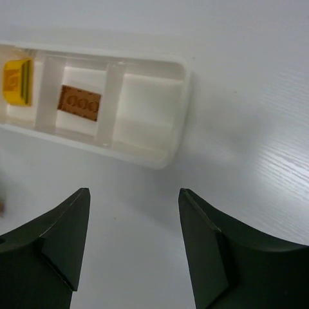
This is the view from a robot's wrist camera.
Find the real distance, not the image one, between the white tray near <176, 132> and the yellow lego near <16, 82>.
22.8 cm
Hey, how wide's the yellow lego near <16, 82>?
3.9 cm
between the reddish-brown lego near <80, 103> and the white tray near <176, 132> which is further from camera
The reddish-brown lego
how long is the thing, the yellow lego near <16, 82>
6.0 cm
